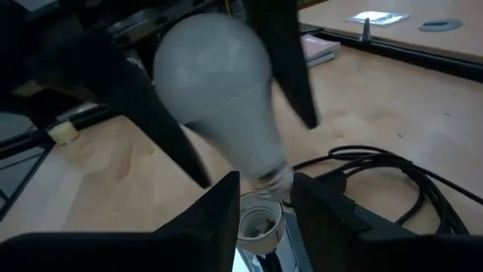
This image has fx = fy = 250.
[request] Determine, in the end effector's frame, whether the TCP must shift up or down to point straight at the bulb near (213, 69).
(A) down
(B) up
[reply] (B) up
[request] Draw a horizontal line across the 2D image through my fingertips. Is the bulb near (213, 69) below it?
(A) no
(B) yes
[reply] (A) no
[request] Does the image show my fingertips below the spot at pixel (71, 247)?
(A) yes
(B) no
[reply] (B) no
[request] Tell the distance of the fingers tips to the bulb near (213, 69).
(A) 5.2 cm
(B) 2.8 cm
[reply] (A) 5.2 cm
